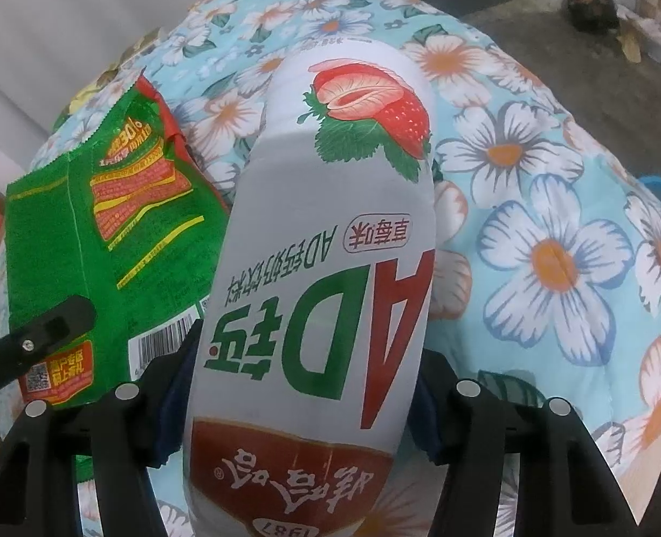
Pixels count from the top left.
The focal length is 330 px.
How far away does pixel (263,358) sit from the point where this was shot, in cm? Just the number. 7.4
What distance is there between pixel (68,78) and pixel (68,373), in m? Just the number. 1.211
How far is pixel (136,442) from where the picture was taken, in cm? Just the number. 6.1
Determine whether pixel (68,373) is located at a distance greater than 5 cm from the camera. yes
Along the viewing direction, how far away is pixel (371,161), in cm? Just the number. 8.6
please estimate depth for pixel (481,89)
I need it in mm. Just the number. 111
